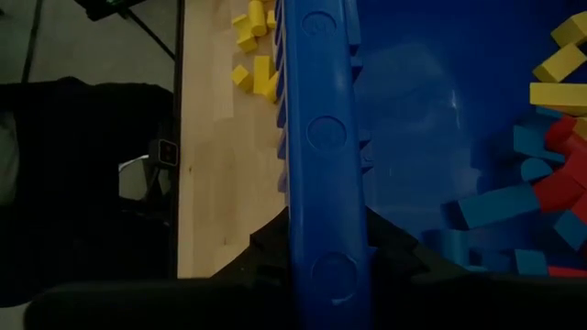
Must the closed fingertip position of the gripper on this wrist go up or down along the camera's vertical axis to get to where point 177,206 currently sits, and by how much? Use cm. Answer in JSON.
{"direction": "down", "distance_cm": 5.4}

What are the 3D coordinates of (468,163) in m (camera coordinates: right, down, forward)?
(0.144, -0.002, 0.248)

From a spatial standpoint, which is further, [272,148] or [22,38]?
[22,38]

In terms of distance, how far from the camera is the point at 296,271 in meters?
0.07

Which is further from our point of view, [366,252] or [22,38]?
[22,38]

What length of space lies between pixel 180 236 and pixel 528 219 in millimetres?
490

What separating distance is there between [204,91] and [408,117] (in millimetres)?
448

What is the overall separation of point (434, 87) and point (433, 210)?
108 mm

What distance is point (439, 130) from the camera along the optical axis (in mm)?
254

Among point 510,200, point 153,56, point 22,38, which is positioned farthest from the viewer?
point 22,38

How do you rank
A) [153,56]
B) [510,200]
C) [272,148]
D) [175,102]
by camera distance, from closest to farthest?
[510,200] < [272,148] < [175,102] < [153,56]

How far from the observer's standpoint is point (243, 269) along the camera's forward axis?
0.203 feet

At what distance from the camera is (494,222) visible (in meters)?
0.23

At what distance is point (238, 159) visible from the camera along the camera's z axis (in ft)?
1.72

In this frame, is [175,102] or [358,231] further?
[175,102]

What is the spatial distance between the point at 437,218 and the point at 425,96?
0.345ft

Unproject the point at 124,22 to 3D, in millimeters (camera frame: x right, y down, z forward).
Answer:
(-1094, -920, 1888)

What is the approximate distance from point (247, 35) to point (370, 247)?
565 mm

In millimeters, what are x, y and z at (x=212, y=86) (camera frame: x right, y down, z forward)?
(-164, -157, 587)

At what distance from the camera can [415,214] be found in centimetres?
24.3

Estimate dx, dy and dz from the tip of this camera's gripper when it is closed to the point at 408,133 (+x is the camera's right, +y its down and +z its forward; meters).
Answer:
(0.086, -0.047, 0.146)

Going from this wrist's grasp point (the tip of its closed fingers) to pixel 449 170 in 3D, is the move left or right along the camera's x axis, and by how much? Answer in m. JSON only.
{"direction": "right", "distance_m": 0.118}

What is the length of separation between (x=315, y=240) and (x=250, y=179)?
444 mm

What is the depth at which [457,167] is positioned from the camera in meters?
0.25

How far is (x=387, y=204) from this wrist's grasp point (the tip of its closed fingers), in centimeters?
15.2

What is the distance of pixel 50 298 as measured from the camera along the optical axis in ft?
0.12

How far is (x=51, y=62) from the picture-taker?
6.684ft
